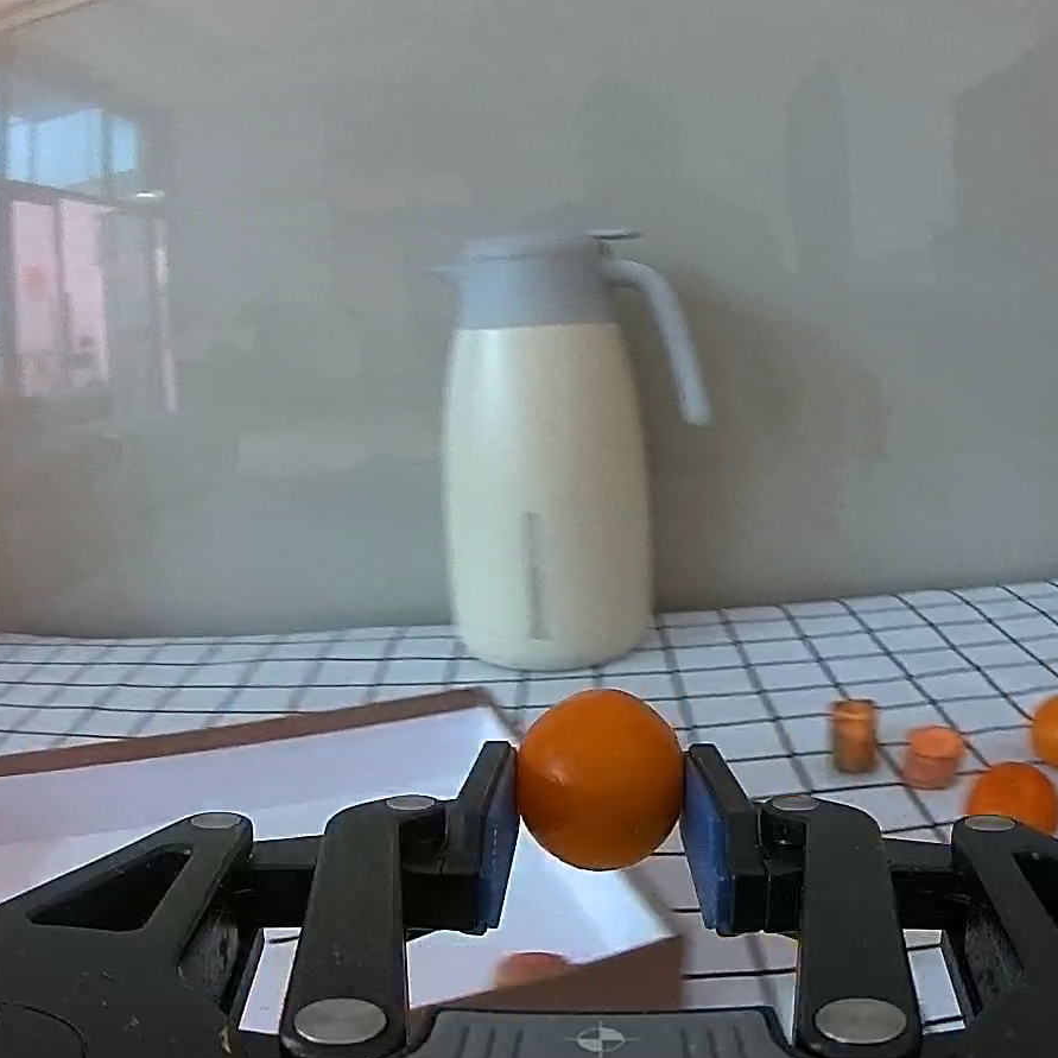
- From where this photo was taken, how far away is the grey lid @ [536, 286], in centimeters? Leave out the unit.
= 51.7
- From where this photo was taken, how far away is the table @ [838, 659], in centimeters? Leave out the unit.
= 55.6
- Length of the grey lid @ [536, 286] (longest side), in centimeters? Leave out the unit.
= 9.4
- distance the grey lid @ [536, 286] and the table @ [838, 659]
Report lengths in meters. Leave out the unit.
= 0.301
